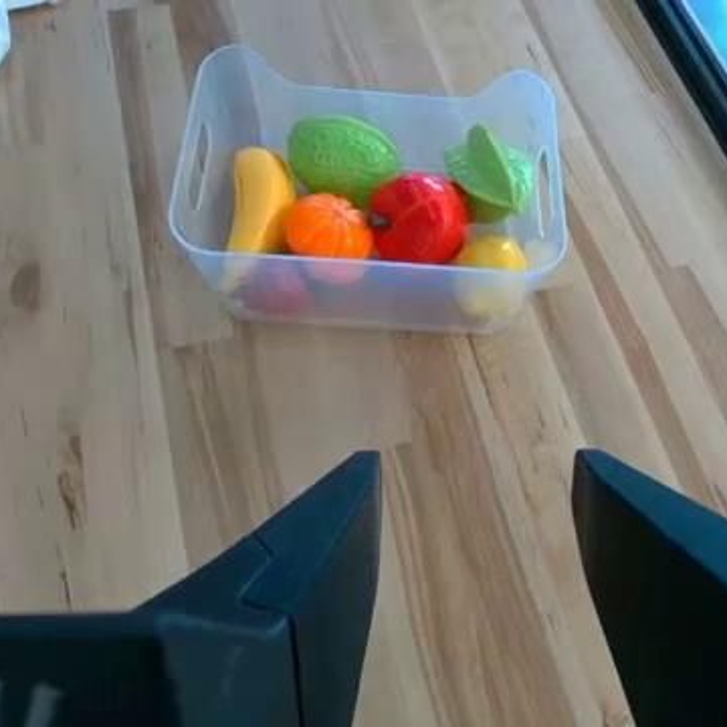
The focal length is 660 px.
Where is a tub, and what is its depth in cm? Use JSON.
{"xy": [362, 192], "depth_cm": 39.1}
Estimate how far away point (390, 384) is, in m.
0.376
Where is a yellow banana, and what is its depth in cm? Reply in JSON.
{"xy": [257, 202], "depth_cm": 37.8}
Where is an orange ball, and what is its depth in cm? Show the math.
Location: (328, 229)
Edges: (281, 226), (368, 226)
Span in pixels = 368 - 281 = 87 px
Real span ≈ 4.9 cm
Depth = focal length · real span / span in pixels = 660 · 4.9 / 87 = 37.2 cm
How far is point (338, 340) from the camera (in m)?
0.384
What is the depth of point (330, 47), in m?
0.490
